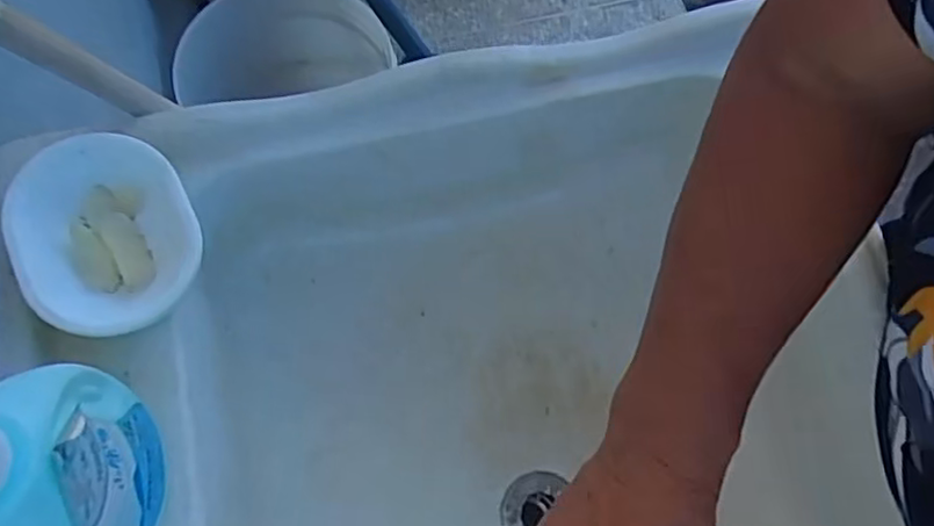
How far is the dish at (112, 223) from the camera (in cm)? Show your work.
Edges: (101, 132), (101, 338)
Real size ≈ 12.7 cm
Apparent size = 338 - 132 = 206 px
Focal length ≈ 730 px
Depth = focal length × real size / apparent size = 730 × 12.7 / 206 = 45.0 cm
